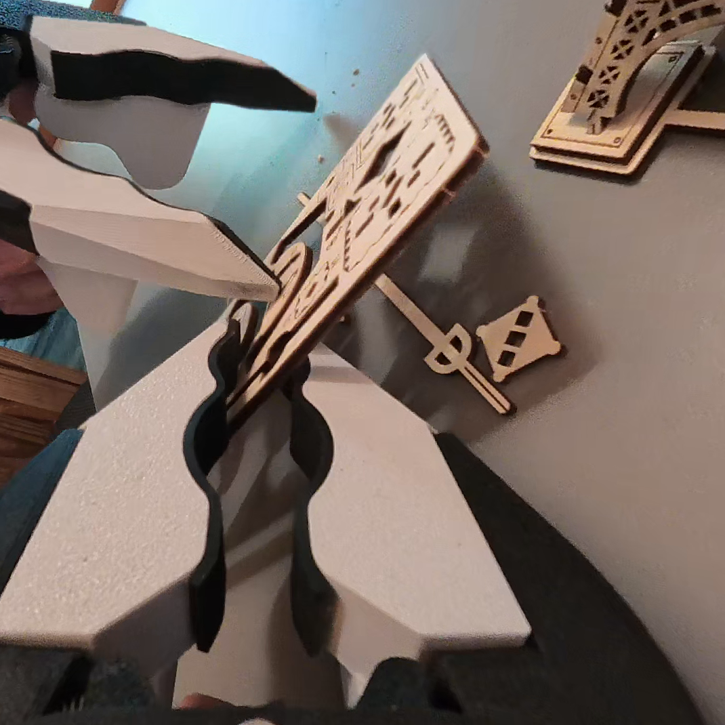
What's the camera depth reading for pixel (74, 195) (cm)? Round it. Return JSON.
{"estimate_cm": 13}
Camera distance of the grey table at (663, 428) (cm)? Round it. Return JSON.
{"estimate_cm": 10}
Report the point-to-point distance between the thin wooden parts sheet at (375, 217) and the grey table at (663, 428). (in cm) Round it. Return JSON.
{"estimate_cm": 6}
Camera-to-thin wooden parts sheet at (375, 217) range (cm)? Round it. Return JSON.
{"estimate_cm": 10}
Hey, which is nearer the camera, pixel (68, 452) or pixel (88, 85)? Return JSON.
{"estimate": "pixel (68, 452)"}
